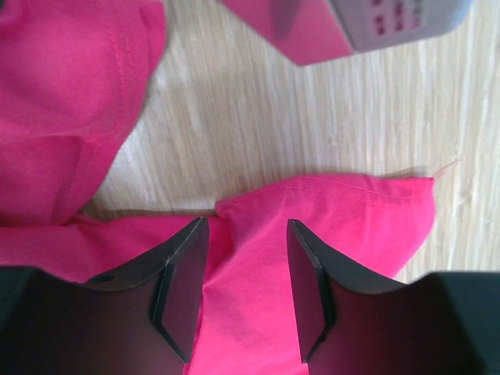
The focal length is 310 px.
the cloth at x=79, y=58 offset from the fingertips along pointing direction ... 3.2 centimeters.
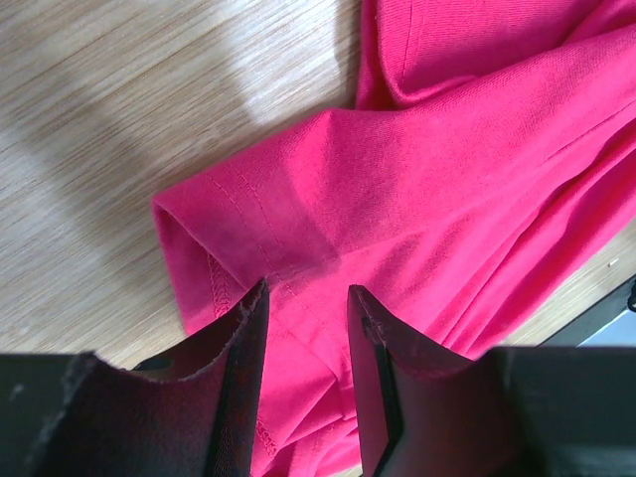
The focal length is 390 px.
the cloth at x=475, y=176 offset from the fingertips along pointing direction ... 2.2 centimeters.
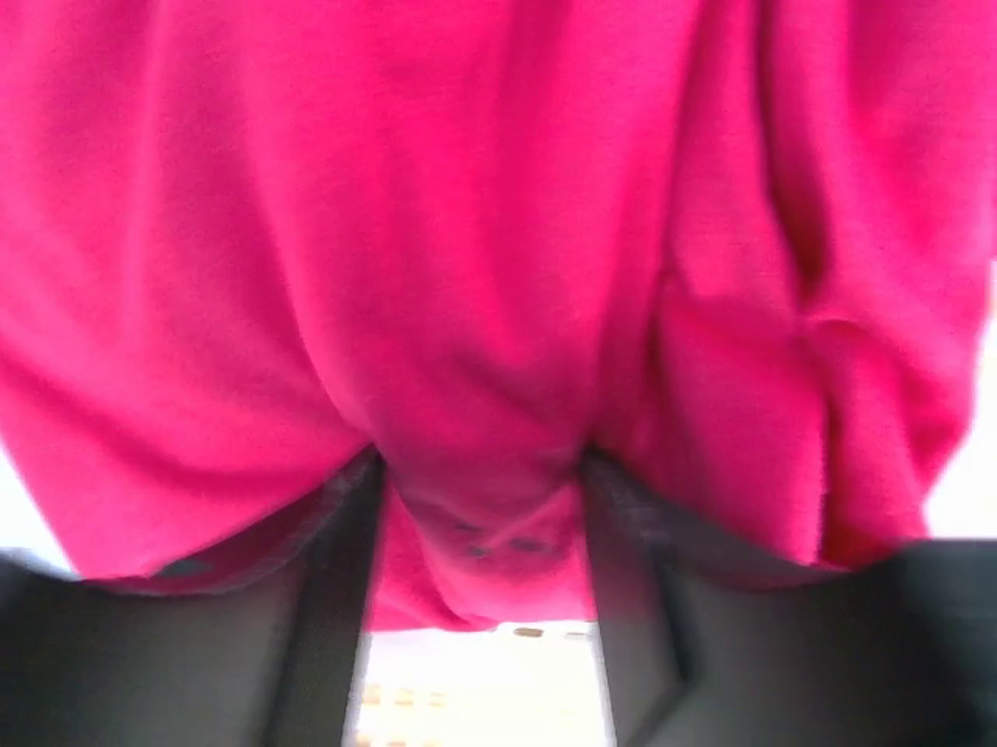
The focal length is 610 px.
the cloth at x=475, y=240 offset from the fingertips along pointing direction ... 0.7 centimeters.
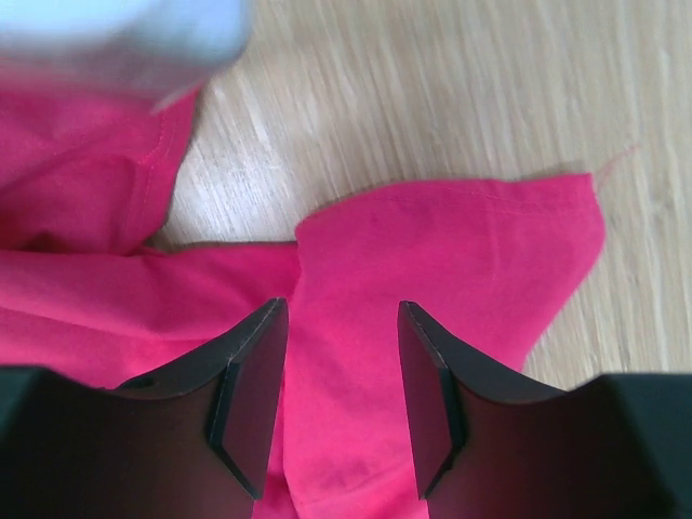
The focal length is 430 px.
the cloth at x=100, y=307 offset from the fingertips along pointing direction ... 1.1 centimeters.
